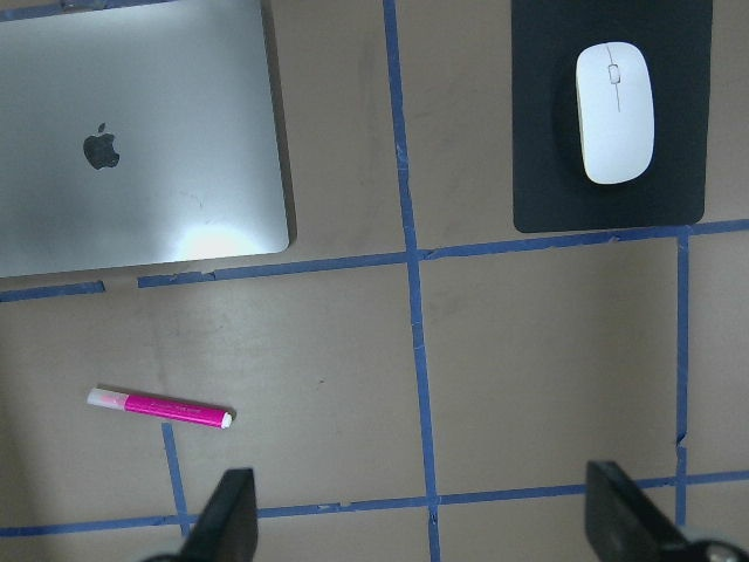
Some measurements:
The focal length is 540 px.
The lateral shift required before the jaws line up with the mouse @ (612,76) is 0.18 metres to the right.
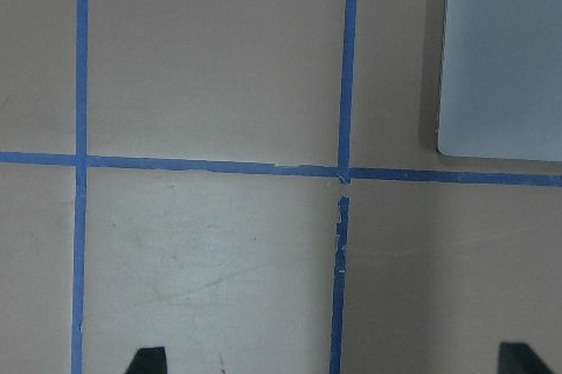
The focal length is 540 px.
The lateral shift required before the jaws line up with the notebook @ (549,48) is 0.22 metres to the right.
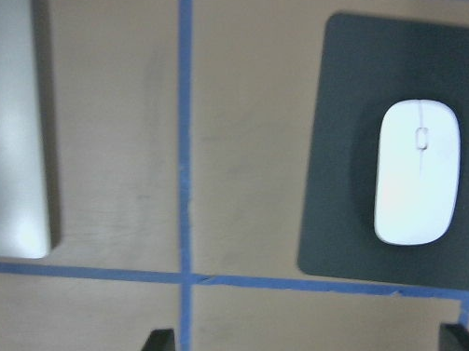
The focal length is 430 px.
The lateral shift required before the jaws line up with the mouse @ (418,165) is 0.09 metres to the right.
